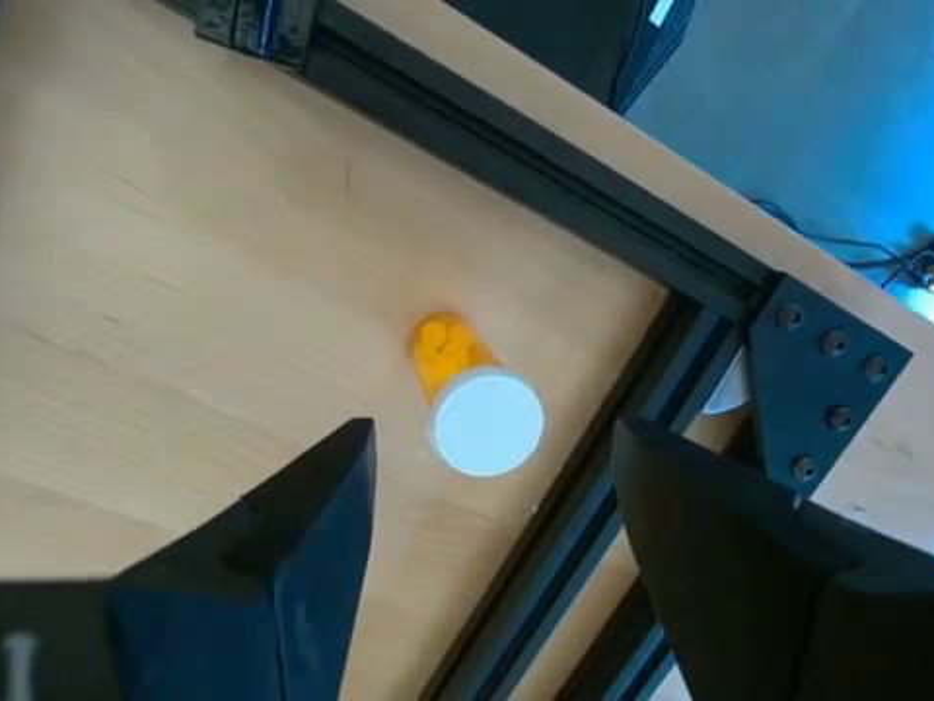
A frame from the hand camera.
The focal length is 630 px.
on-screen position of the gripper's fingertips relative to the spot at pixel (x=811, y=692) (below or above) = above
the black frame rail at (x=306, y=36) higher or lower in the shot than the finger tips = higher
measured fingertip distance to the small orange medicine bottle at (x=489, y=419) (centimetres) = 4
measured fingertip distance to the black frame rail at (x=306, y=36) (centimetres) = 11
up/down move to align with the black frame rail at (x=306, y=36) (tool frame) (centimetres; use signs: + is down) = -7
